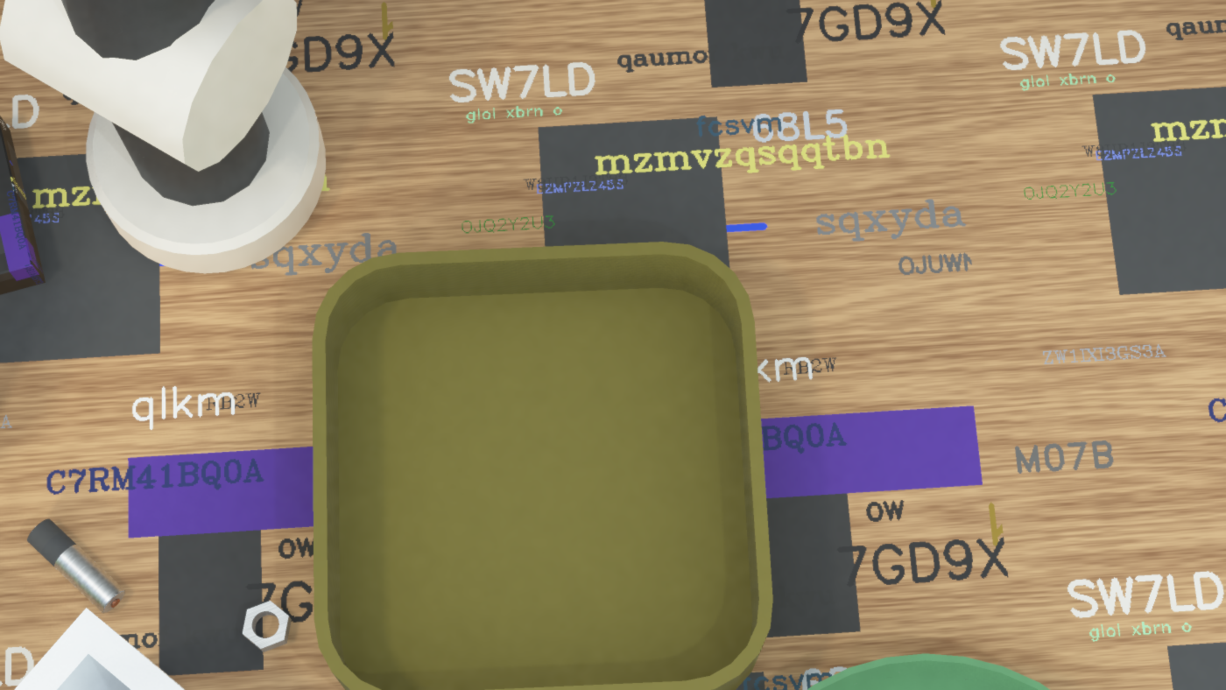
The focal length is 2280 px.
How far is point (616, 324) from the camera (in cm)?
108.4
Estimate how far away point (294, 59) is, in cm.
112.7
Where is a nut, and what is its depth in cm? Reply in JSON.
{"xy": [257, 616], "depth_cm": 103.8}
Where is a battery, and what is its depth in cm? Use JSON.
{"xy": [76, 566], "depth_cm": 103.8}
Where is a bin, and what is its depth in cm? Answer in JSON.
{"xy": [539, 472], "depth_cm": 106.3}
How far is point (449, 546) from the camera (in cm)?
105.3
